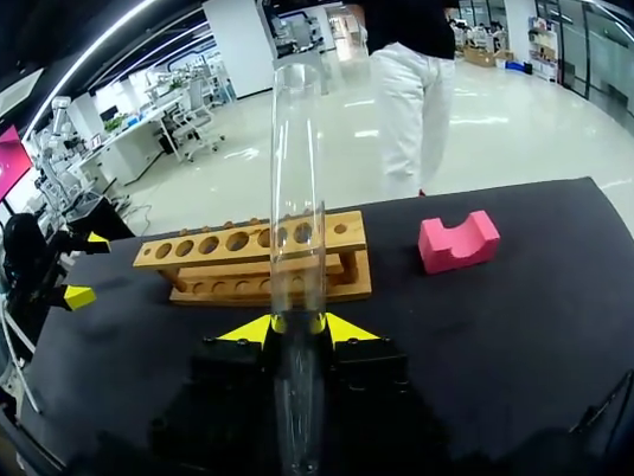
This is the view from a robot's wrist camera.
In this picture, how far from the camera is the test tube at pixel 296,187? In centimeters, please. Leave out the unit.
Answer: 10.2
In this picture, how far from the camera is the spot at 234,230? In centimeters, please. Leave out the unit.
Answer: 21.7
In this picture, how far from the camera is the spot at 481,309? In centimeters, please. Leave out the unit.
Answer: 19.7
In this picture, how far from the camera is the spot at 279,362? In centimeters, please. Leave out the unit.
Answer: 9.9
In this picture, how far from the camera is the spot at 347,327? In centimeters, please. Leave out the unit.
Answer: 10.4
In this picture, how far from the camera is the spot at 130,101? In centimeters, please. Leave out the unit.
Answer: 446.4
